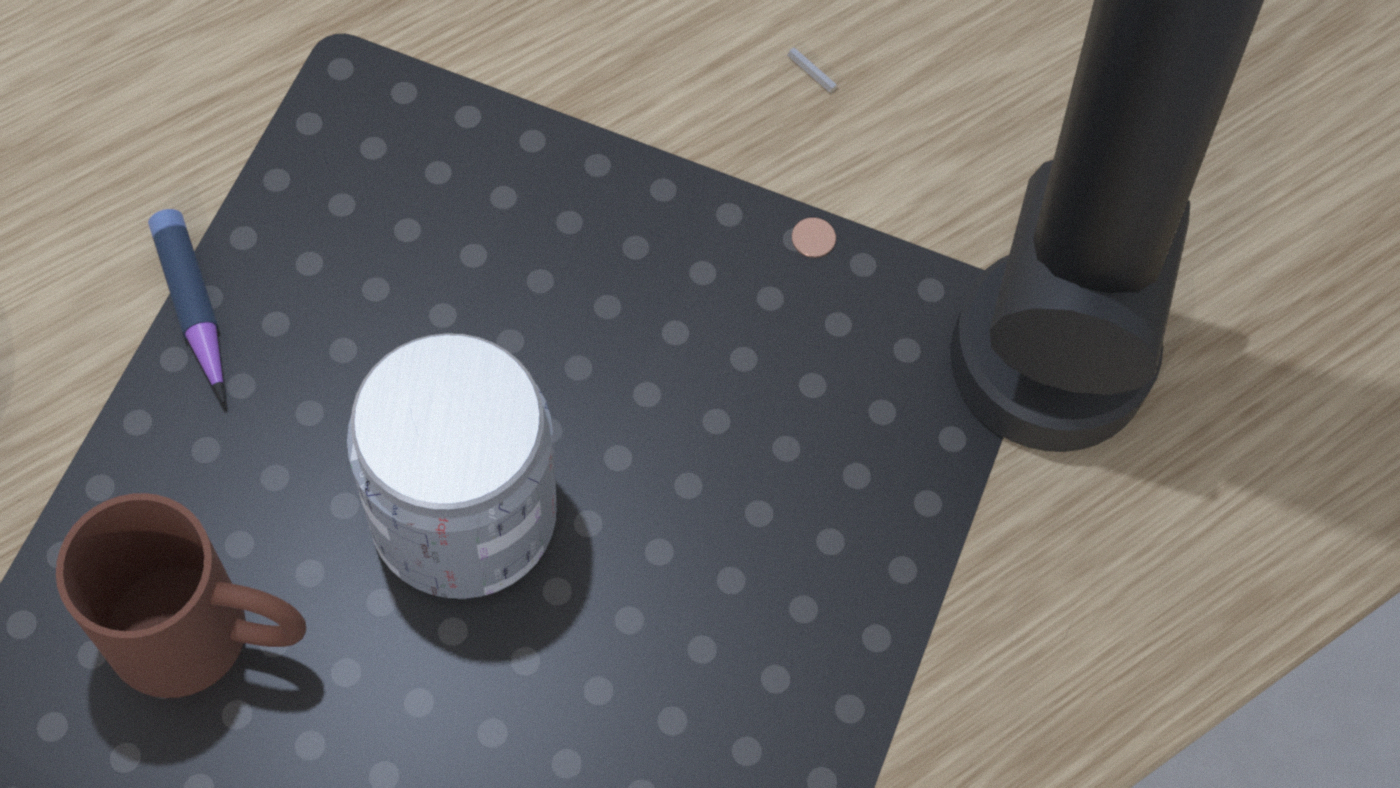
The marker at pixel [188, 291] appears at a camera distance of 982 millimeters.
From the viewpoint, the coin at pixel [813, 237] is farther than the jar at pixel [454, 465] by approximately 183 millimeters.
Between the spot at [539, 440] and the spot at [251, 143], the more distant from the lens is the spot at [251, 143].
Along the camera's viewing axis, the spot at [155, 107] is 1045 millimeters out.
The real-world distance between the marker at pixel [188, 291] and the spot at [251, 143] is approximately 100 millimeters.
From where the picture was taken, the spot at [685, 104] is about 1061 millimeters away.
The picture puts the spot at [1036, 159] at a depth of 1057 millimeters.
The distance between the camera and the spot at [832, 85] comes out to 1064 millimeters.
